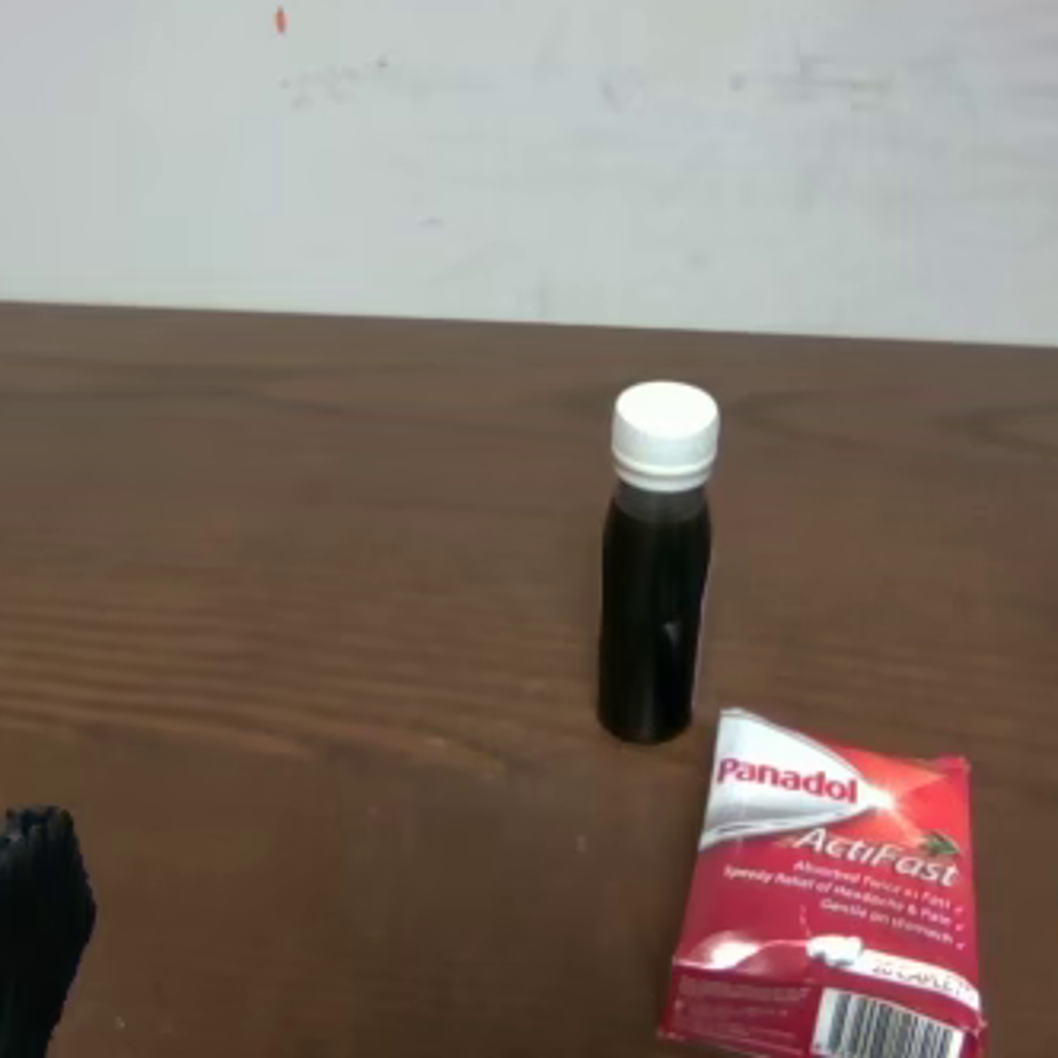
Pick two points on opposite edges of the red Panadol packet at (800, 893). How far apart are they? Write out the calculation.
Physical size ~ 6.5 cm
Opposite edges: (697, 873), (975, 928)
Size in pixels = sqrt((975 - 697)**2 + (928 - 873)**2) = 283 px
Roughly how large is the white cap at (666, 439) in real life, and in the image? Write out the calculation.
Physical size ~ 3.0 cm
Opposite edges: (666, 384), (666, 489)
Size in pixels = 489 - 384 = 105 px
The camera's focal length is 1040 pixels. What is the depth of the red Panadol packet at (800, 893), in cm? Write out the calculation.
Distance from the camera = focal length * physical size / size in pixels = 1040 * 6.5 / 283 = 23.9 cm
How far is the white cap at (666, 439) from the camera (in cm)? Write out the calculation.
Distance from the camera = focal length * physical size / size in pixels = 1040 * 3.0 / 105 = 29.7 cm
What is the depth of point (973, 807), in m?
0.311
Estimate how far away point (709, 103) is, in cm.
54.2
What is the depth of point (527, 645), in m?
0.374
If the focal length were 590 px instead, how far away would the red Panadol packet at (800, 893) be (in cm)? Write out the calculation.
Distance from the camera = focal length * physical size / size in pixels = 590 * 6.5 / 283 = 13.6 cm
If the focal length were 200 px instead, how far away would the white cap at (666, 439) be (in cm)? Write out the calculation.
Distance from the camera = focal length * physical size / size in pixels = 200 * 3.0 / 105 = 5.7 cm
